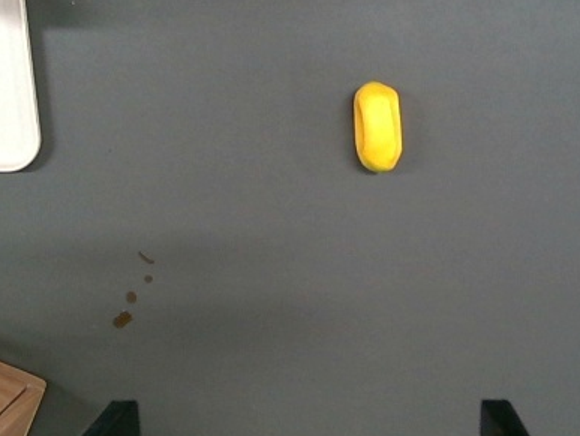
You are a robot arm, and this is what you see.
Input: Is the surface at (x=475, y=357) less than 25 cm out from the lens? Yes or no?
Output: no
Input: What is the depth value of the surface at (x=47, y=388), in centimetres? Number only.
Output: 65
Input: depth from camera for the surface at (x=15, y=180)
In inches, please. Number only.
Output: 23
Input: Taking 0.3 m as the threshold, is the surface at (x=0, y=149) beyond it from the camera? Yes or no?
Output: yes
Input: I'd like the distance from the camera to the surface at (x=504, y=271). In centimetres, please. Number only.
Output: 59
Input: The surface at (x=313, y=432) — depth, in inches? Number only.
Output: 25
